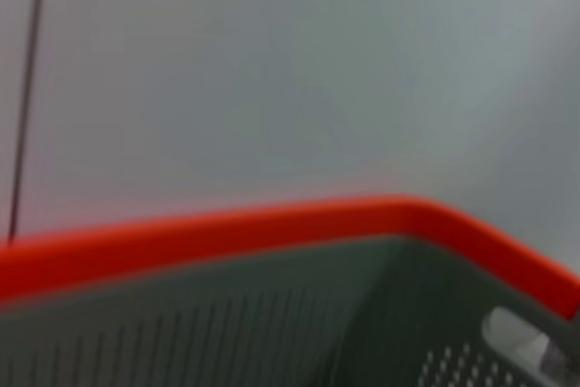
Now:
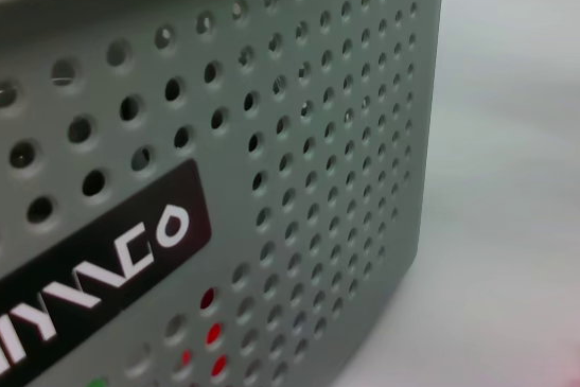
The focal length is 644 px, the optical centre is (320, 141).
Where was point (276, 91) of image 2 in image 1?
out of view
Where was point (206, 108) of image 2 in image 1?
out of view
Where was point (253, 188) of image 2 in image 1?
out of view
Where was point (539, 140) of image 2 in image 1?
out of view
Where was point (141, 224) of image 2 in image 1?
out of view
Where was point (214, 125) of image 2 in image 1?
out of view
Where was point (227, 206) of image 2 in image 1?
out of view
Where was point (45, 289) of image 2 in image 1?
out of view
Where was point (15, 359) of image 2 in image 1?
out of view
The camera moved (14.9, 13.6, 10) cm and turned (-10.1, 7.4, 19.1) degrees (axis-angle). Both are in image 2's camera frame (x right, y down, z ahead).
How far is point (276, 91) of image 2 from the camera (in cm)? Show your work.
Match in image 1: out of view, so can't triangulate
Depth ≈ 15.1 cm
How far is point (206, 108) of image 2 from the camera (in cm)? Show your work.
Match in image 1: out of view, so can't triangulate
Depth ≈ 13.0 cm
